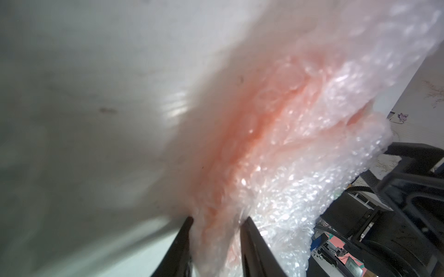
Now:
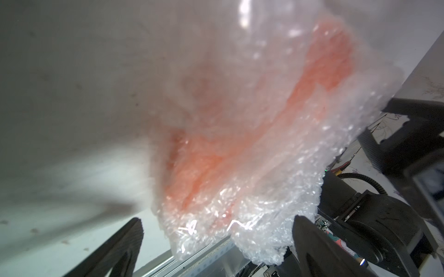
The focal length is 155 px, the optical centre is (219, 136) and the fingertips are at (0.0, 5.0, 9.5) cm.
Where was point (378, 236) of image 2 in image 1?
[396, 257]
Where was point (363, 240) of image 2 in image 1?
[381, 261]
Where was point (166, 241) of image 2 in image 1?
out of view
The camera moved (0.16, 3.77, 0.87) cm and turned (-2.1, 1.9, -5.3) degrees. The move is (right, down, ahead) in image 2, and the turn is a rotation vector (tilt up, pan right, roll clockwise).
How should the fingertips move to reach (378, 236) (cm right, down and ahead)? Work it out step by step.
In image 1: (396, 257)
Lens distortion: small
Corrected for the turn = (396, 257) rotated by (2.1, -1.9, 5.3) degrees = (369, 259)
Parallax in y = 259 - 236 = 23 px
Pixels from centre = 259 - 136 = 123 px
Depth = (focal length × move down - pixels from centre × move ahead) / parallax = (155 × 3.77 - 123 × 0.87) / 23 = (584.35 - 107.01) / 23 = 477.34 / 23 = 20.8 cm
Right of the camera ≈ 21.3 cm
Down from the camera ≈ 12.6 cm
Offset = (right, down, depth) - fingertips = (21.3, 12.6, 20.8) - (0.0, 5.0, 9.5) = (21.3, 7.6, 11.3) cm
Would the fingertips close on that exact spot? no
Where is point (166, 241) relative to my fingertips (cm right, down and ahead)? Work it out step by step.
In image 1: out of view, so can't triangulate
Depth by eye ≈ 14.6 cm
Right of the camera ≈ -5.0 cm
Down from the camera ≈ 9.3 cm
Offset = (right, down, depth) - fingertips = (-5.0, 9.3, 14.6) - (0.0, 5.0, 9.5) = (-5.0, 4.3, 5.1) cm
Would the fingertips close on that exact spot? no
